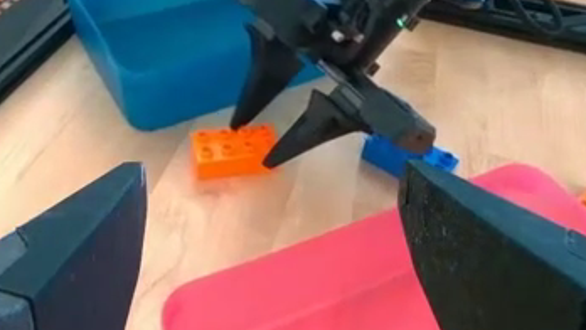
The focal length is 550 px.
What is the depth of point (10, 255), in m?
0.068
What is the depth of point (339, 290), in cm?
33.3
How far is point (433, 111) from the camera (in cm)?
47.7
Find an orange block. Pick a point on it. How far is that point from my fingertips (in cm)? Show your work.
Where the fingertips would meet: at (272, 193), depth ≈ 11.0 cm
Orange block: at (229, 150), depth ≈ 40.4 cm
Ahead = object depth - fingertip depth = 40.4 - 11.0 = 29.4 cm
Right of the fingertips ≈ -0.4 cm
Down from the fingertips ≈ 2.0 cm
Total distance = √(ahead² + right² + down²) = √(29.4² + (-0.4)² + 2.0²) = 29.5 cm
